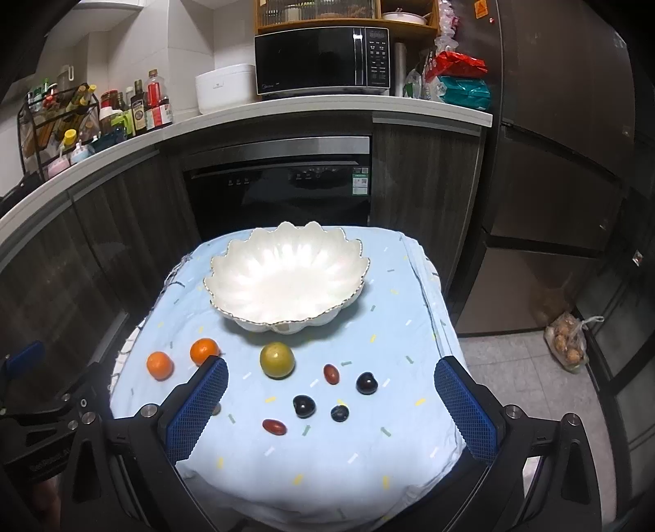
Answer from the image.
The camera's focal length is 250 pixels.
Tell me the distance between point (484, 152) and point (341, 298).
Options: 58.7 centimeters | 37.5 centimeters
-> 58.7 centimeters
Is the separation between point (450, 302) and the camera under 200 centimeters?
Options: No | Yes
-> Yes
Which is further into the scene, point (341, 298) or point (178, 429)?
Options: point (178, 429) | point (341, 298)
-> point (341, 298)
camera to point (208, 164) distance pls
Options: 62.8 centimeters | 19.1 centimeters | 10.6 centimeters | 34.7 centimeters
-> 62.8 centimeters
